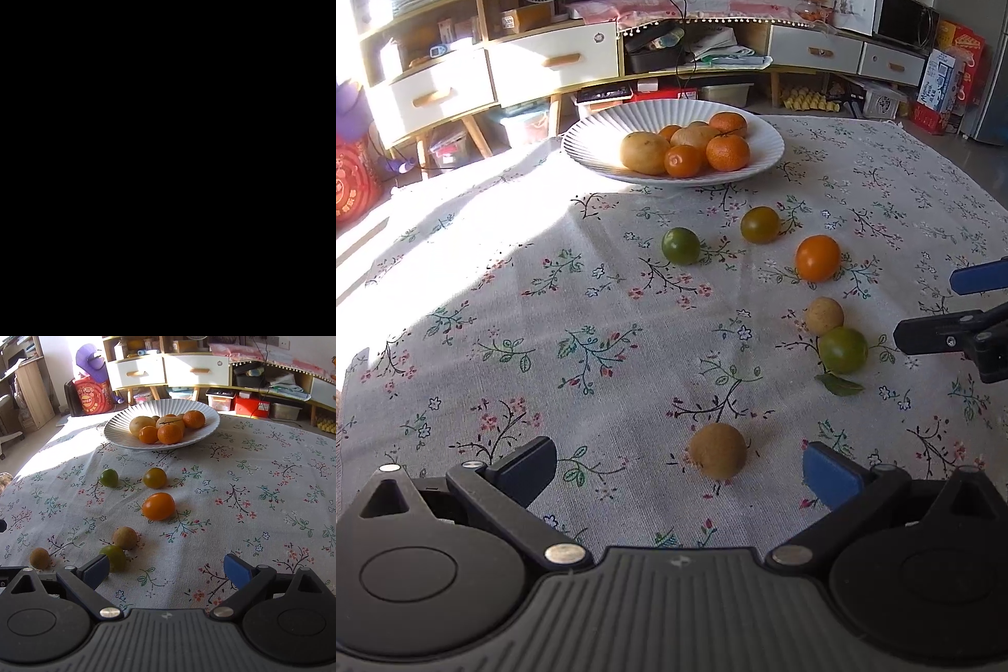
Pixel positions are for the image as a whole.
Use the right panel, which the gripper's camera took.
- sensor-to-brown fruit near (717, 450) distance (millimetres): 165
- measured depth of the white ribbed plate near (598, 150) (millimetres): 336
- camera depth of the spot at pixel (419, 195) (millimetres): 339
